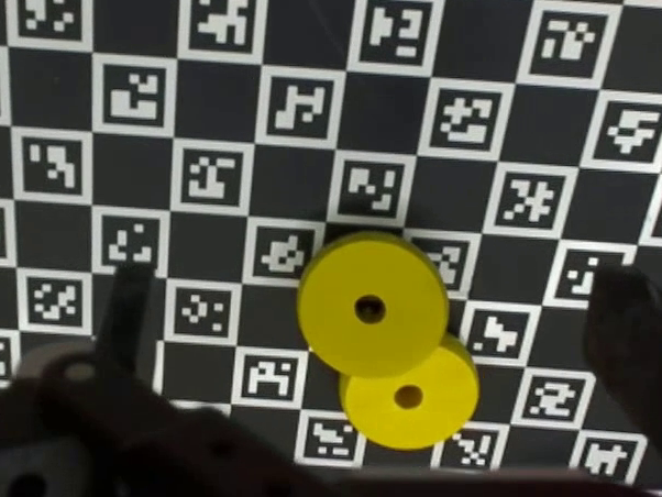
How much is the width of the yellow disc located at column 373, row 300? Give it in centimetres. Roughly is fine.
around 4 centimetres
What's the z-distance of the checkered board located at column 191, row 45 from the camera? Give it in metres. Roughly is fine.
around 0.19 metres
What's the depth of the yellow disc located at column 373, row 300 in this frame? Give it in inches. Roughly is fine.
around 8 inches
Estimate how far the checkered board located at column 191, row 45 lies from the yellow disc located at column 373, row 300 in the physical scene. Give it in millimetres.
around 83 millimetres
